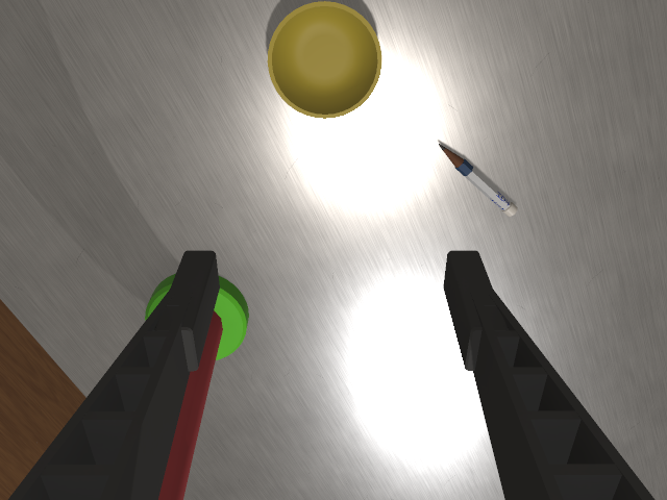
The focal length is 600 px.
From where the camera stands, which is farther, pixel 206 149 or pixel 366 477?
pixel 366 477

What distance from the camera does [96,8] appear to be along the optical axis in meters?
0.42

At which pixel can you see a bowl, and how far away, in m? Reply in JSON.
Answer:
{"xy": [324, 59], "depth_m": 0.432}

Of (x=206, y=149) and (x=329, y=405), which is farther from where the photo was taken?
(x=329, y=405)

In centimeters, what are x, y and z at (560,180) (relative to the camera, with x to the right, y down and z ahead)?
(18.4, -5.6, 48.5)

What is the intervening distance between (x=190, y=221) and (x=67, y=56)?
0.15 meters

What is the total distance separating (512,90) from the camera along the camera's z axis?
0.45 meters

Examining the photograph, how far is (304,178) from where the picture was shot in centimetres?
48.2

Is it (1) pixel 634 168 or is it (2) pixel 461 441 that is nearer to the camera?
(1) pixel 634 168

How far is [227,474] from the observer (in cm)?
65.6

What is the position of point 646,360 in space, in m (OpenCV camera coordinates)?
(0.304, 0.108, 0.580)

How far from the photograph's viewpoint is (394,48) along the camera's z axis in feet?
1.42

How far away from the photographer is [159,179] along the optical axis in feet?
1.58

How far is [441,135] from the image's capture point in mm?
465

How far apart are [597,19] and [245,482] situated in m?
0.56

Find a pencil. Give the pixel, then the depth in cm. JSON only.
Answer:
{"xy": [480, 182], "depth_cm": 47.4}

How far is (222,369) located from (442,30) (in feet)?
1.20

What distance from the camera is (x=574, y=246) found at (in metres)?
0.52

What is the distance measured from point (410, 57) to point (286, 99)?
0.10 m
